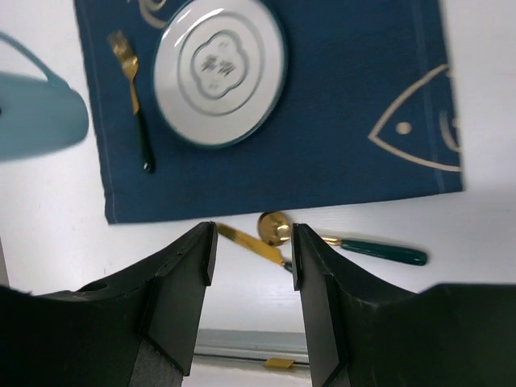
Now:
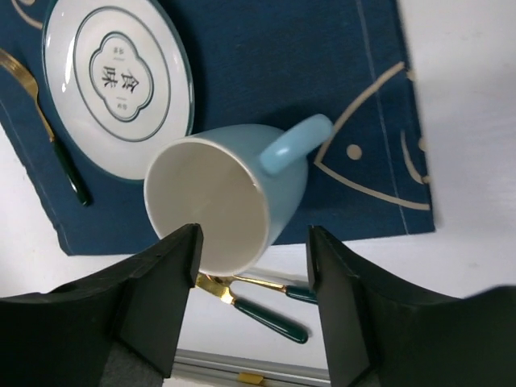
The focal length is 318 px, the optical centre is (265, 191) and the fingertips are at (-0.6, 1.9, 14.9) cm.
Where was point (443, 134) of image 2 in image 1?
[472, 115]
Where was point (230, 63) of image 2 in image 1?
[315, 59]
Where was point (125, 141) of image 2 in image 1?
[207, 114]
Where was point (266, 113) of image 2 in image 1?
[336, 97]
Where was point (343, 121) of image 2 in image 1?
[396, 104]
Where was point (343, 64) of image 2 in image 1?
[401, 64]
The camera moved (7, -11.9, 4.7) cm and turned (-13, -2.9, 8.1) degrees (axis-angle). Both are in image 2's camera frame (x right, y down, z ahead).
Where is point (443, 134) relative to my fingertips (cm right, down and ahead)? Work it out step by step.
In image 1: (472, 115)
Lens distortion: small
Without the rotation = (472, 115) rotated by (13, 2.9, -8.1) degrees = (498, -7)
Parallax in y = -7 - 134 = -141 px
Pixels from centre = -7 - 191 = -198 px
Depth = (focal length * move down - pixels from centre * move ahead) / parallax = (318 * (-11.9) - (-198) * 4.7) / (-141) = (-3784.2 - (-930.6)) / (-141) = -2853.6 / (-141) = 20.2 cm
Right of the camera ≈ 11.5 cm
Down from the camera ≈ -3.7 cm
From the fingertips = (right, down, depth) - fingertips = (11.5, -3.7, 20.2) - (-0.6, 1.9, 14.9) = (12.1, -5.6, 5.3) cm
Is that point where the fingertips would close? no
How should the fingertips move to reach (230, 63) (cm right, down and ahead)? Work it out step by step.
In image 1: (315, 59)
Lens distortion: small
Without the rotation = (315, 59) rotated by (13, 2.9, -8.1) degrees = (312, -46)
Parallax in y = -46 - 63 = -109 px
Pixels from centre = -46 - 191 = -237 px
Depth = (focal length * move down - pixels from centre * move ahead) / parallax = (318 * (-11.9) - (-237) * 4.7) / (-109) = (-3784.2 - (-1113.9)) / (-109) = -2670.3 / (-109) = 24.5 cm
Right of the camera = (x - centre x) * depth / focal length = (230 - 265) * 24.5 / 318 = -2.7 cm
Down from the camera = (y - centre y) * depth / focal length = (63 - 191) * 24.5 / 318 = -9.9 cm
From the fingertips = (right, down, depth) - fingertips = (-2.7, -9.9, 24.5) - (-0.6, 1.9, 14.9) = (-2.1, -11.8, 9.6) cm
Is that point where the fingertips would close? no
